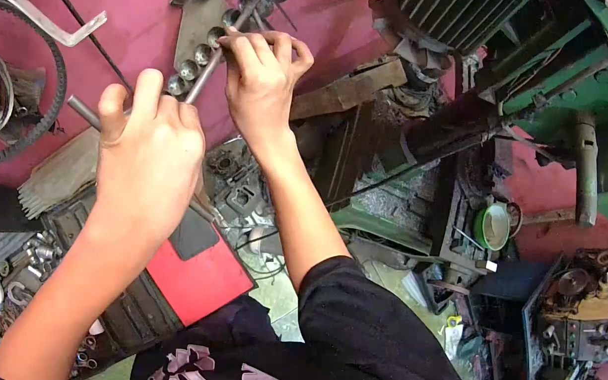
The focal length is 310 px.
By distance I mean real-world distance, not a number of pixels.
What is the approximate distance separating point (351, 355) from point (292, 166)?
0.743 ft

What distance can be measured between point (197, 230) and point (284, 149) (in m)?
0.306

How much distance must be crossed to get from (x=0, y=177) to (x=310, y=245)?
0.647 m

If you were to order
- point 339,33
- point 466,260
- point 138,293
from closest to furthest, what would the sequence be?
1. point 138,293
2. point 466,260
3. point 339,33

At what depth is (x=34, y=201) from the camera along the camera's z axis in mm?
481

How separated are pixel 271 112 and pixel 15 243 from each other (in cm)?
66.0

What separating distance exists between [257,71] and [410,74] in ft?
5.637

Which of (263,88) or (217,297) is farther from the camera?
(217,297)

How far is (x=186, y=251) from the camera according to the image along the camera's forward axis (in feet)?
1.850

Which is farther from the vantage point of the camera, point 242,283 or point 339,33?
point 339,33

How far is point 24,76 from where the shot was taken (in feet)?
0.899

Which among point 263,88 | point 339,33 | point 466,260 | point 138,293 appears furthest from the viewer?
point 339,33

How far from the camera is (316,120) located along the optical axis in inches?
55.73

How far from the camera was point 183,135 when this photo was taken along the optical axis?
20.5 cm

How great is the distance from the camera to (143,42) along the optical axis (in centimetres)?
46.7

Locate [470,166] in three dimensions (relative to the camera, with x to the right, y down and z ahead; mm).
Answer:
(524, -72, 849)

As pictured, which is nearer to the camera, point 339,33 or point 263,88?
point 263,88

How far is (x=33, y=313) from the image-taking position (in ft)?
0.514

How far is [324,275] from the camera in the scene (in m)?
0.370

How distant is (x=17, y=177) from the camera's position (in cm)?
46.8

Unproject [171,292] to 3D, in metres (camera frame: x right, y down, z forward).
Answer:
(-0.274, 0.222, 0.582)

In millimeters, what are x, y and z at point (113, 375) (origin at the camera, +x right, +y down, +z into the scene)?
(-937, 993, 1153)

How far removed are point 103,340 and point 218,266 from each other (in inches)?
13.15
